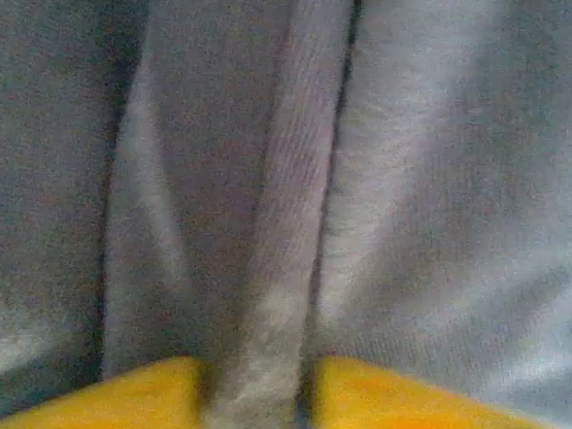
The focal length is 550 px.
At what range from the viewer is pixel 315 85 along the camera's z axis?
8.5 cm

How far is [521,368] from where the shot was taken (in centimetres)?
11.0

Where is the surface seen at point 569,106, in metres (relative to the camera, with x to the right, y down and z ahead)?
(0.054, -0.021, 0.106)

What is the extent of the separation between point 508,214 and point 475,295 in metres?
0.016

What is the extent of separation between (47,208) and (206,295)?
0.029 meters

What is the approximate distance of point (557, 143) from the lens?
4.16 inches

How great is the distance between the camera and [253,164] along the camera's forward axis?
87mm

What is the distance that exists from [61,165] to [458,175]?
0.224ft

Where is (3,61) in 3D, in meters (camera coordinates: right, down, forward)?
(-0.042, -0.023, 0.077)

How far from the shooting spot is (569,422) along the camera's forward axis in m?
0.125

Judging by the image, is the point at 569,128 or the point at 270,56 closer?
the point at 270,56

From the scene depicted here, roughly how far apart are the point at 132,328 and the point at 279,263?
27mm

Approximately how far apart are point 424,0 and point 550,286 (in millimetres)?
60

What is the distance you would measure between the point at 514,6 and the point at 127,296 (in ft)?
0.285

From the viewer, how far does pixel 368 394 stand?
3.09 inches

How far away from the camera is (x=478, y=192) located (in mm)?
101

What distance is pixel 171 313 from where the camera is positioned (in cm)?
9.1

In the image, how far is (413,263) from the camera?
0.323ft

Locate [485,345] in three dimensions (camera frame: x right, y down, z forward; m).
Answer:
(0.036, 0.024, 0.104)

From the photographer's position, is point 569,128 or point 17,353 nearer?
point 17,353

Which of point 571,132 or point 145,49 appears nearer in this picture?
point 145,49
